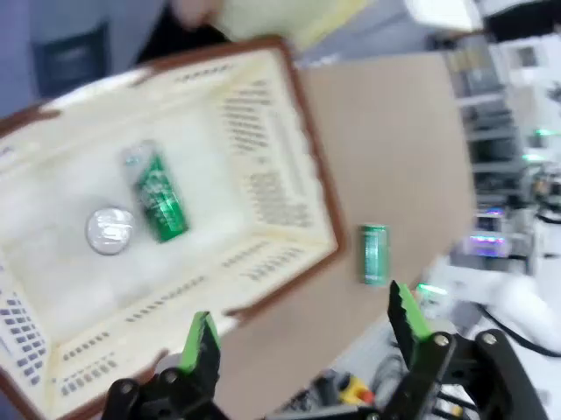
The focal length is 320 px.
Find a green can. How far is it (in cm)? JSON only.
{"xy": [374, 234], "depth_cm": 63.3}
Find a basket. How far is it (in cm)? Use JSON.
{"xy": [90, 319], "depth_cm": 37.6}
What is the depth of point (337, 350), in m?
0.64
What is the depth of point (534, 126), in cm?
206.8
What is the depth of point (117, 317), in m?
0.38
